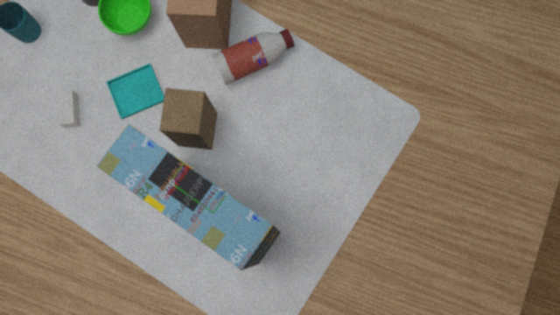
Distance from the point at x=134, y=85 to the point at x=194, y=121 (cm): 18.9 centimeters
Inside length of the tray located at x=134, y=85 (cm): 7.0 centimeters
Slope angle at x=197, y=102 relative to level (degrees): 1 deg
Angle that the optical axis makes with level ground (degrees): 80 deg
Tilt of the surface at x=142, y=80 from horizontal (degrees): 0 deg
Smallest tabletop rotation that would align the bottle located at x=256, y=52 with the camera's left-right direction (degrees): 25 deg
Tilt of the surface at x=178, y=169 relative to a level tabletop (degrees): 0 deg
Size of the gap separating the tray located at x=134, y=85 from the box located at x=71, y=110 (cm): 5.0 centimeters
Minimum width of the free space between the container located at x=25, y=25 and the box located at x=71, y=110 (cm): 10.4 centimeters
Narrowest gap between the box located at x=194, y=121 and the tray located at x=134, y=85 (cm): 3.1 centimeters
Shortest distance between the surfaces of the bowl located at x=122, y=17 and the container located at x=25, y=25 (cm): 10.5 centimeters
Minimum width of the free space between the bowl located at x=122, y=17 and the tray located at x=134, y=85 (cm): 4.9 centimeters
